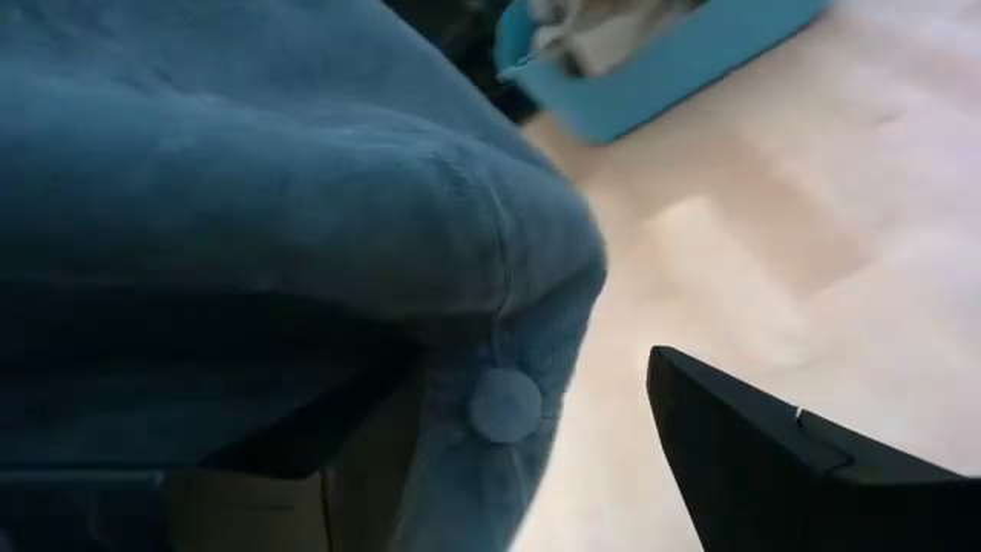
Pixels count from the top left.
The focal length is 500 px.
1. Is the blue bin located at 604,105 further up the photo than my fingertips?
yes
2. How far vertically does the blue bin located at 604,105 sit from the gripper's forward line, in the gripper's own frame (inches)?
up 2.1 inches
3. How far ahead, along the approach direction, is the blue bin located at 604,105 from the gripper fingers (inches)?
about 14.9 inches
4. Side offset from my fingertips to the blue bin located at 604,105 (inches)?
right 3.4 inches
